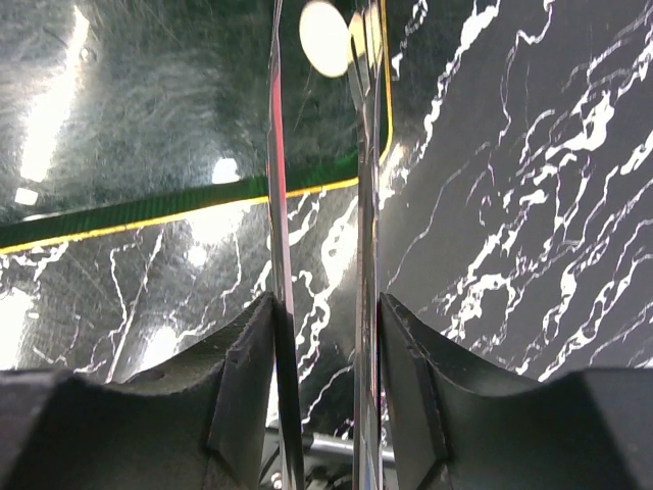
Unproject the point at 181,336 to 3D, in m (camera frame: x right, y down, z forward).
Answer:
(-0.115, 0.067, 0.306)

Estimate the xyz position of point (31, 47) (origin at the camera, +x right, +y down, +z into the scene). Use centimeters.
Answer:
(-15.3, -10.3, 20.3)

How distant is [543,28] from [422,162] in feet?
0.364

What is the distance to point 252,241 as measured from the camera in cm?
28.1

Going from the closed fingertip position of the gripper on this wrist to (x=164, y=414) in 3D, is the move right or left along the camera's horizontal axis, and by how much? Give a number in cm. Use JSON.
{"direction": "left", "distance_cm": 1.9}

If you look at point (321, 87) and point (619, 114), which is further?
point (619, 114)

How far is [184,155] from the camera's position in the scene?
0.791ft

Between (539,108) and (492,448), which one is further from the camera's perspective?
(539,108)

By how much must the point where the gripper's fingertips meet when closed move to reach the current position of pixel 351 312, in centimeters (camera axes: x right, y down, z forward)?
(1.9, 3.2, 17.8)

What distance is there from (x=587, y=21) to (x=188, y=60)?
0.251 metres

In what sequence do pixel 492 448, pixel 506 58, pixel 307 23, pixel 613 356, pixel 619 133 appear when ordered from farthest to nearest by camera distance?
pixel 613 356
pixel 619 133
pixel 506 58
pixel 307 23
pixel 492 448

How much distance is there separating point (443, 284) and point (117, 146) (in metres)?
0.256

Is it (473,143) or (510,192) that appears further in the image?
(510,192)

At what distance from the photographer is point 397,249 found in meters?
0.307

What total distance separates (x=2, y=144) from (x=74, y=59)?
64 mm

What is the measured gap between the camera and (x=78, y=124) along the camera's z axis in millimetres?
222

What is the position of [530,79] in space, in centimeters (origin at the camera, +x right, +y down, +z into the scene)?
(13.4, -11.4, 26.5)

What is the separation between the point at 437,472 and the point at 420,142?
0.769 feet

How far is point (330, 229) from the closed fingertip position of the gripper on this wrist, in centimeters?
14.3

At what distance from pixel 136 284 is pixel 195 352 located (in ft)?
0.707

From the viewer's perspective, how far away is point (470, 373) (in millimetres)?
75

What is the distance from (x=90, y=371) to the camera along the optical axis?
0.304 meters

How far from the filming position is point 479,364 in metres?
0.081

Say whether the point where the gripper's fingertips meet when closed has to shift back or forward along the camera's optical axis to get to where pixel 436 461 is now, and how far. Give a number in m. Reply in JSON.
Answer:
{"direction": "back", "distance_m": 0.082}

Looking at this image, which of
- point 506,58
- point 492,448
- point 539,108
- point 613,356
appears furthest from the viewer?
point 613,356

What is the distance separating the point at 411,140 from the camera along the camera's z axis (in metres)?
0.269

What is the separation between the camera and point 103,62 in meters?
0.211
